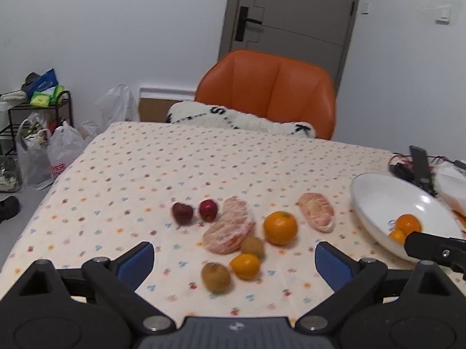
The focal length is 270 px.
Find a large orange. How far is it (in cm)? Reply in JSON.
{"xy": [280, 227], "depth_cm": 27.8}
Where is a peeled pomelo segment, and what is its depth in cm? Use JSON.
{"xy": [230, 228], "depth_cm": 27.5}
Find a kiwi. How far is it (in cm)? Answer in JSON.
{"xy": [252, 247], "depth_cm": 25.5}
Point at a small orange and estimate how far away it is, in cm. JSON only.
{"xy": [246, 265], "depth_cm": 23.6}
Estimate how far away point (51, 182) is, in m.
1.369
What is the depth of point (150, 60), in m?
1.515
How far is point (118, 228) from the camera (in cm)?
26.9
